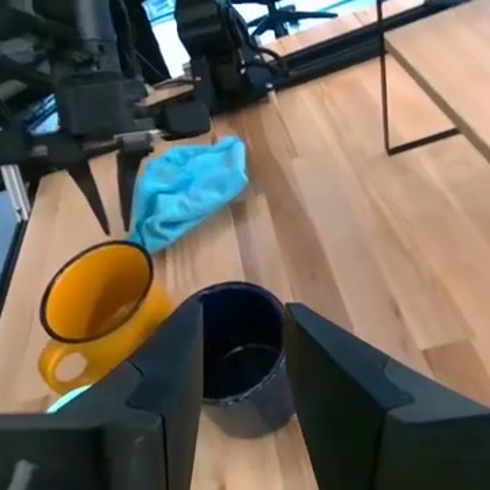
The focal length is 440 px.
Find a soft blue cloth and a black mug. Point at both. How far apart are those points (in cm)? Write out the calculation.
Soft blue cloth: pixel (193, 178), depth: about 56.7 cm
Black mug: pixel (251, 419), depth: about 32.7 cm
Gap across the image: about 22.0 cm
Depth gap = 56.7 - 32.7 = 24.0 cm
Total distance = sqrt(gap across the image^2 + depth gap^2) = sqrt(22.0^2 + 24.0^2) = 32.6 cm
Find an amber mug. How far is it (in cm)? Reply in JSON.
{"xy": [106, 304], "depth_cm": 44.3}
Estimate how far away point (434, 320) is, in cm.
37.3
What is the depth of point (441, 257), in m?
0.41
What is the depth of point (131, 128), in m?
0.35
